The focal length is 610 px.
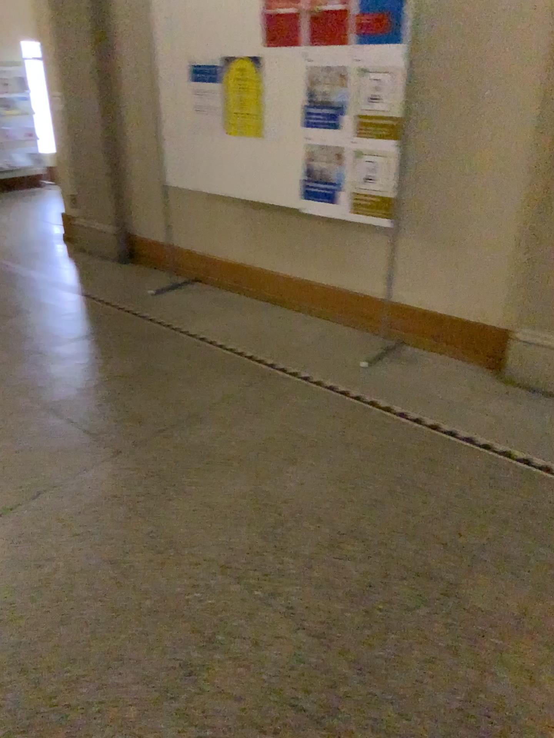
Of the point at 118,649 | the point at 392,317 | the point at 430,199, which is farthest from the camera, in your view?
the point at 392,317

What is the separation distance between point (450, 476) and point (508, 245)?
1311 millimetres

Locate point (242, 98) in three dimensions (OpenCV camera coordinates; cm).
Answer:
(-20, -154, 357)

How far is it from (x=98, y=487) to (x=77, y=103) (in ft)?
12.0

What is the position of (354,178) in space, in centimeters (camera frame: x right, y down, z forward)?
(42, -97, 325)

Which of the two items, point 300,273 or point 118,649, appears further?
point 300,273

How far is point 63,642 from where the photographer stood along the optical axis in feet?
5.65

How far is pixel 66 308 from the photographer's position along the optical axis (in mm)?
4188

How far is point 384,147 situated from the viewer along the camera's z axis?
3072 mm

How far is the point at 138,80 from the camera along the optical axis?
441cm

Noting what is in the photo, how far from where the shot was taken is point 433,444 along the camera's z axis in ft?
8.61

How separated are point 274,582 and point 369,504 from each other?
52 centimetres

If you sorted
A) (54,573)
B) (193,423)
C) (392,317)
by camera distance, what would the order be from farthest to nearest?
1. (392,317)
2. (193,423)
3. (54,573)

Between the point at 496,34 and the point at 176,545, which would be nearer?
the point at 176,545

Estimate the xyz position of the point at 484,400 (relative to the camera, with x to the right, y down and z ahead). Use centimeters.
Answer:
(101, 19, 296)

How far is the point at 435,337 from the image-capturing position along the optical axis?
3479 mm

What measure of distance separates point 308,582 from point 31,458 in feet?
4.30

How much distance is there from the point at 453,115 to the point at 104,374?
7.33ft

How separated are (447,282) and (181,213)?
224 cm

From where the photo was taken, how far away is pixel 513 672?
5.38 feet

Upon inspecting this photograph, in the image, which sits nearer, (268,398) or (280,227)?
(268,398)

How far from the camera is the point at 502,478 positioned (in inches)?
94.5

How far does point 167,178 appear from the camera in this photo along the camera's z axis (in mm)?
4250
